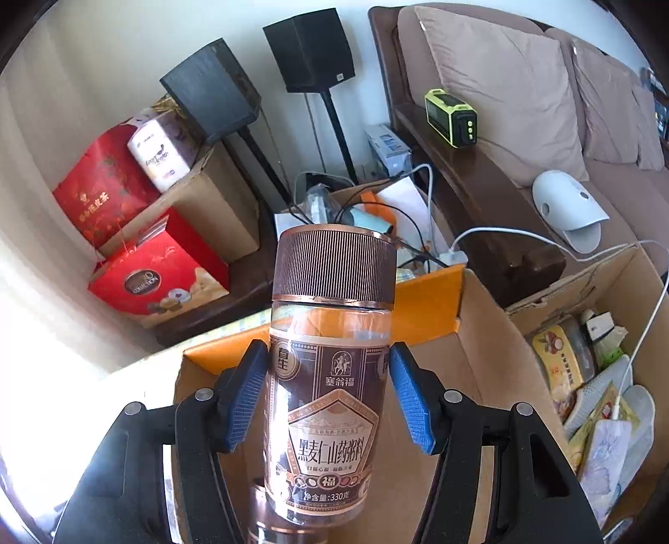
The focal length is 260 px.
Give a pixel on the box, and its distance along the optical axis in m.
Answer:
(481, 335), 0.163 m

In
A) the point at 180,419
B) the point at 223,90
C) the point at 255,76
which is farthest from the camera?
the point at 255,76

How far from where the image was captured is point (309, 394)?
94 millimetres

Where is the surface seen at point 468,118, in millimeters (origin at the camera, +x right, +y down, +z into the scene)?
(250, -283, 342)

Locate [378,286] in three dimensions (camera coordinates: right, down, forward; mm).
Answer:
(20, 3, 101)

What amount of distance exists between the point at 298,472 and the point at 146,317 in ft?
2.201

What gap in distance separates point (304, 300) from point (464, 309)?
0.143m

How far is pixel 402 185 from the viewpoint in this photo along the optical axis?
561mm

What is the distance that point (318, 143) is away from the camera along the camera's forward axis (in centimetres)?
75.7

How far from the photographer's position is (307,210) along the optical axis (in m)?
0.552

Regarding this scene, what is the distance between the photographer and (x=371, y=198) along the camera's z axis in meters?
0.568

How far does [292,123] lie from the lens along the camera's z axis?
0.690 metres

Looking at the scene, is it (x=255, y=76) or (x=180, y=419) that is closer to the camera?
(x=180, y=419)

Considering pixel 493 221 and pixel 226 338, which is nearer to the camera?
pixel 226 338

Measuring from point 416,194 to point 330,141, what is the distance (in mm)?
381

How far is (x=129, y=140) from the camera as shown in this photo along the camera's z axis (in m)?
0.368

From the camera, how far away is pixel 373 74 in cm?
61.3

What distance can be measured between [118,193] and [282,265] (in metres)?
0.537
